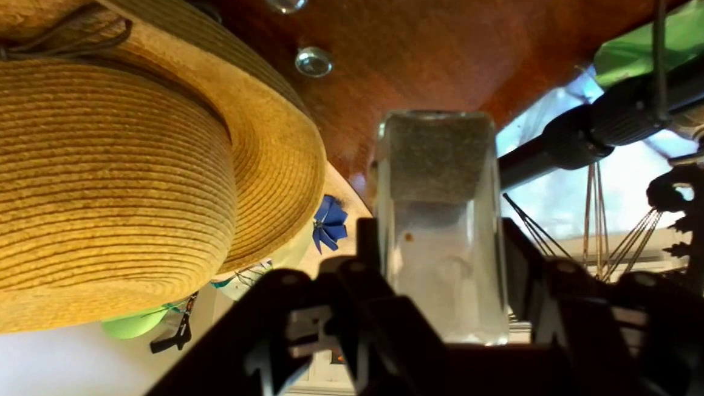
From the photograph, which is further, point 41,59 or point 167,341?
point 167,341

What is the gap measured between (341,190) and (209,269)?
18.1 centimetres

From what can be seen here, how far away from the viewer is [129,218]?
0.188 m

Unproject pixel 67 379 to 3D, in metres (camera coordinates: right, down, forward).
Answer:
(-0.855, 0.546, 1.341)

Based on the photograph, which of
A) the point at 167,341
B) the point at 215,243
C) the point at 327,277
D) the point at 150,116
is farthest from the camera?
the point at 167,341

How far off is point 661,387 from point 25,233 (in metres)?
0.211

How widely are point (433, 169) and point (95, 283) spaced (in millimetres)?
152

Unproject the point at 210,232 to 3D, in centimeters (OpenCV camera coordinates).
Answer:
(-7.2, 1.7, 22.6)

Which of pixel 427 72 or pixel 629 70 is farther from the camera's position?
pixel 427 72

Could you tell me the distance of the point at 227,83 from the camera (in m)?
0.238

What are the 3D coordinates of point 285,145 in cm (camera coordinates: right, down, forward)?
(-4.0, -3.2, 26.9)

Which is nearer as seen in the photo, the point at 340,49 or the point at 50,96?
the point at 50,96

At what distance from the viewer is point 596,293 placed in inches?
4.62

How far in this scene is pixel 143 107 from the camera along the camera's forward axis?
0.677 ft

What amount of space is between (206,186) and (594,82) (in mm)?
224

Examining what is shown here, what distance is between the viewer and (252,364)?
91mm

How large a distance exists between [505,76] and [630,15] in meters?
0.066

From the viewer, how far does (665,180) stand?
271mm

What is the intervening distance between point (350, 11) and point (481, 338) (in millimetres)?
155

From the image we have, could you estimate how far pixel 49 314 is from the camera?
0.763 ft

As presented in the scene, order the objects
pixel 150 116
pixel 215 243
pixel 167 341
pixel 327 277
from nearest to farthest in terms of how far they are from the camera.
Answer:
1. pixel 327 277
2. pixel 150 116
3. pixel 215 243
4. pixel 167 341

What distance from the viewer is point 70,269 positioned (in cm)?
18.1

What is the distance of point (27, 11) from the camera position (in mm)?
180
